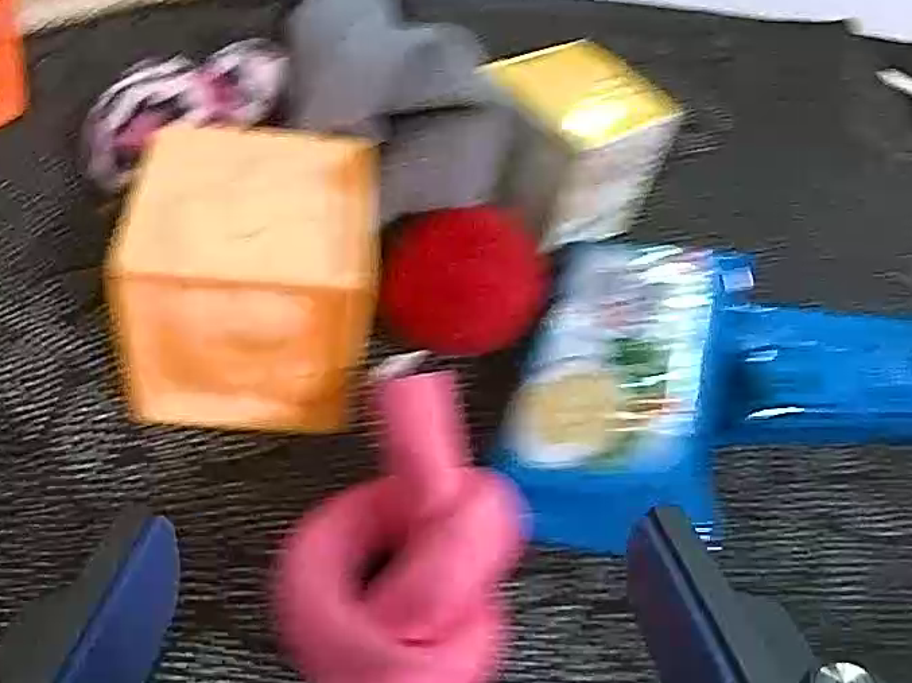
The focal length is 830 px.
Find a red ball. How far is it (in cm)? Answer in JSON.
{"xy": [460, 274], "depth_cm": 21.1}
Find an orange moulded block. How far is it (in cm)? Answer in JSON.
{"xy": [243, 249], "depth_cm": 17.5}
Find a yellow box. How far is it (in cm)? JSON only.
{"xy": [594, 128], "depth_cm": 22.7}
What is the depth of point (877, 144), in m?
0.358
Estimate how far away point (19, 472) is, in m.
0.183
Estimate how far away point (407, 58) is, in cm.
19.8
